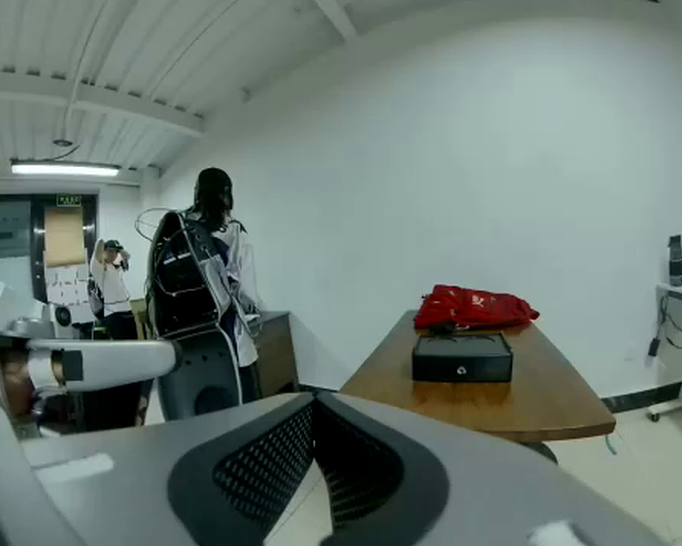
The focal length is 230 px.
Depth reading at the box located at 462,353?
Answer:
Measured from the camera, the box located at 462,353 is 0.52 meters away.
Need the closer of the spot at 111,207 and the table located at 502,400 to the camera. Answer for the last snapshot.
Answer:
Between the table located at 502,400 and the spot at 111,207, the nearer to the camera turns out to be the table located at 502,400.
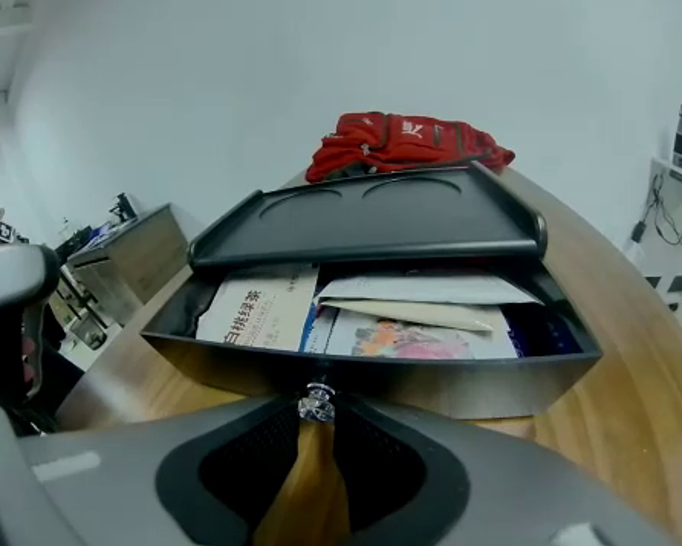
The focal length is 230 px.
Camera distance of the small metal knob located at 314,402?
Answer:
Judging by eye, the small metal knob located at 314,402 is 0.10 meters from the camera.
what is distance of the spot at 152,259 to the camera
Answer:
The spot at 152,259 sits 1.05 meters from the camera.
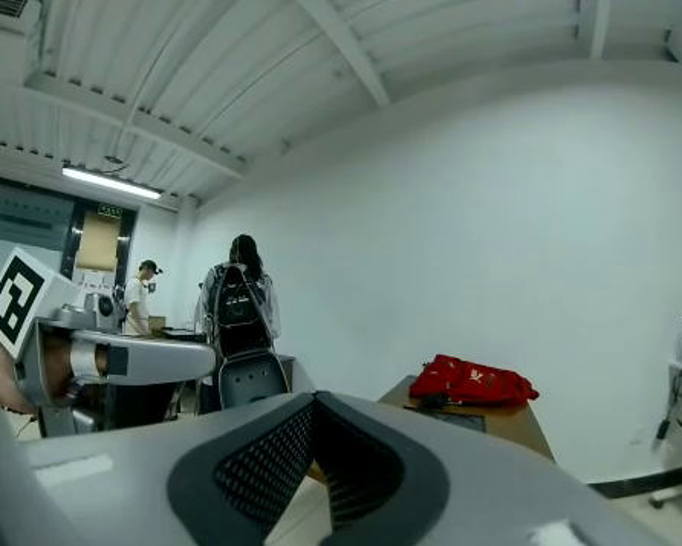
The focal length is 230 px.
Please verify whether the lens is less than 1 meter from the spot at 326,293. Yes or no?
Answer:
no
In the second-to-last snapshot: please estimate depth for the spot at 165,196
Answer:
From where the picture was taken, the spot at 165,196 is about 1.12 meters away.
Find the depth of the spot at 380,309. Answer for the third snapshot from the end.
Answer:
The distance between the camera and the spot at 380,309 comes out to 1.46 meters.
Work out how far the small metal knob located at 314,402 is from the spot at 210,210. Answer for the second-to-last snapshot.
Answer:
The actual distance between the small metal knob located at 314,402 and the spot at 210,210 is close to 1.31 meters.
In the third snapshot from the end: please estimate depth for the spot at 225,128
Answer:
Relative to the camera, the spot at 225,128 sits at a depth of 1.97 meters.
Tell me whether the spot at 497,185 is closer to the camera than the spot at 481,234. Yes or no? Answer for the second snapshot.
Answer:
no
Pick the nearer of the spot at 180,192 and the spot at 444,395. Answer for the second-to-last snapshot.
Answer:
From the camera's viewpoint, the closer of the spot at 180,192 and the spot at 444,395 is the spot at 444,395.
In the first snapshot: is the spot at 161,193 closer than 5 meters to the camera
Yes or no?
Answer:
yes
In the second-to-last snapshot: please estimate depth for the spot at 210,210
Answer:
The spot at 210,210 is at a depth of 1.13 meters.
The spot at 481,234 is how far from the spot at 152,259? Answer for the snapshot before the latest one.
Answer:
Straight-line distance, the spot at 152,259 to the spot at 481,234: 1.46 meters.
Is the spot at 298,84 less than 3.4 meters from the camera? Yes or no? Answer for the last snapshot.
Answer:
yes
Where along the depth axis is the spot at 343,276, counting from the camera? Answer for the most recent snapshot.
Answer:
The depth at the spot at 343,276 is 1.65 meters.
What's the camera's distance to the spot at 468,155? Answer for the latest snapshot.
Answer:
The depth of the spot at 468,155 is 1.29 meters.
